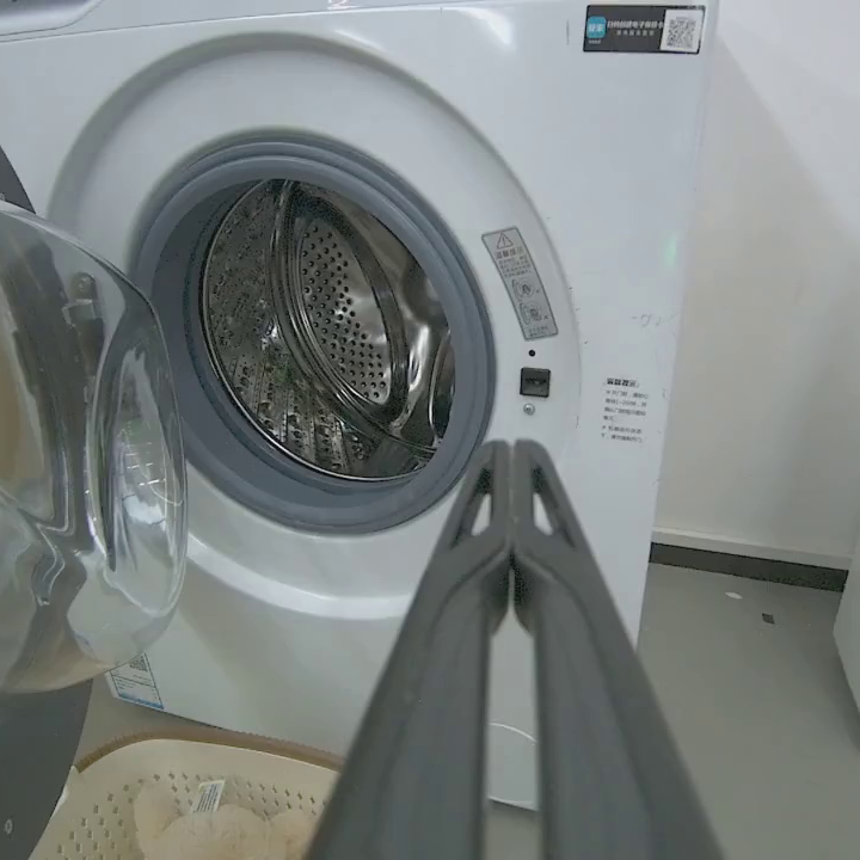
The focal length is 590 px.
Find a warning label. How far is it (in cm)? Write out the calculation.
Location: (507, 246)
Edge pixels: (499, 230), (544, 337)
Apparent span = sqrt((544 - 499)^2 + (337 - 230)^2) = 116 px
Physical span ≈ 8.0 cm
Depth = focal length * physical span / apparent span = 590 * 8.0 / 116 = 40.7 cm
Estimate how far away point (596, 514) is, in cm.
44.5
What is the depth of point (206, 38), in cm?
39.3
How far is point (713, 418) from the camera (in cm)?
90.3
